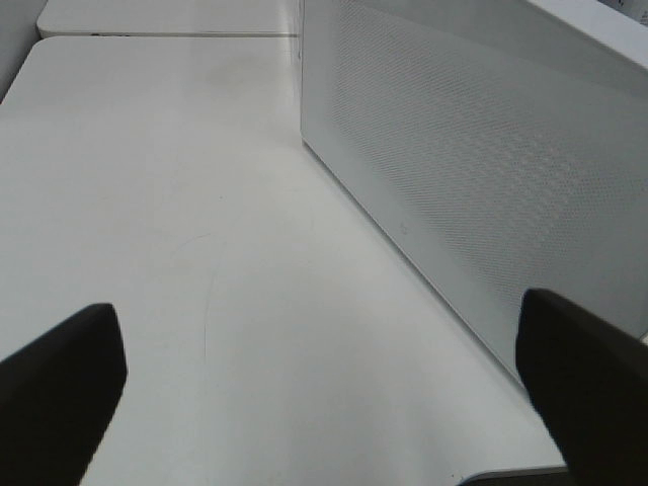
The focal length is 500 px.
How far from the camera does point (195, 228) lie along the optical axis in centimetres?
46.5

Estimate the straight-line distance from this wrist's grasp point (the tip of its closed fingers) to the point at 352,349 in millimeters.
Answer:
281

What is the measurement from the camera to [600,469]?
92mm

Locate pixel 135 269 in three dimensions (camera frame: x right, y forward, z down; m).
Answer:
(-0.161, 0.431, 0.042)

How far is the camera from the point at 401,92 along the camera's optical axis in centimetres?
36.9

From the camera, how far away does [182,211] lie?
1.570 ft

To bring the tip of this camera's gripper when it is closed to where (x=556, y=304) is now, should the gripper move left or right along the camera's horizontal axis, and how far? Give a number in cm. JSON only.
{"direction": "right", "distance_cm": 5.1}

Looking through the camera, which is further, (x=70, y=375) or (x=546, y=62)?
(x=546, y=62)

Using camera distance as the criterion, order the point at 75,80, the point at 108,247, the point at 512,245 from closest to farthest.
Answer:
the point at 512,245 → the point at 108,247 → the point at 75,80

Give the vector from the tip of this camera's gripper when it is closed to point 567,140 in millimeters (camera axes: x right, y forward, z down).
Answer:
(128, 142, -74)

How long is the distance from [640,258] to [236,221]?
0.327m

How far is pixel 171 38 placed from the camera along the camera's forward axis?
26.88 inches

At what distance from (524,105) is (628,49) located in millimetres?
61

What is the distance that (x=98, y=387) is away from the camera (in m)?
0.109

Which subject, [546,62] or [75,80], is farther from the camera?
[75,80]

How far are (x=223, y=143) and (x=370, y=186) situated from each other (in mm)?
182

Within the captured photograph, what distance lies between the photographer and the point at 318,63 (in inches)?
18.04

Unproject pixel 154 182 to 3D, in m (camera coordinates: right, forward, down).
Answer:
(-0.168, 0.502, -0.038)

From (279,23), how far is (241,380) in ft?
1.750

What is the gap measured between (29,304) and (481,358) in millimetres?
361

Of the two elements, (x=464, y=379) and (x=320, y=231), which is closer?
(x=464, y=379)

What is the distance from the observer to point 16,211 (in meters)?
0.469

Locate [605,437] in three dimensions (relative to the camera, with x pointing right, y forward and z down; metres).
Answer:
(0.051, 0.090, 0.039)

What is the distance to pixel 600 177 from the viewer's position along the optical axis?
25.4 centimetres

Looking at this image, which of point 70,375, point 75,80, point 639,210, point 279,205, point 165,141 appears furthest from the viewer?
point 75,80

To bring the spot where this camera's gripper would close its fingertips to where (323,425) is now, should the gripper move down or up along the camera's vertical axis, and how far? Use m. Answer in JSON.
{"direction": "down", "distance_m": 0.112}

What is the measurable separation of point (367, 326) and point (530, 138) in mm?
198
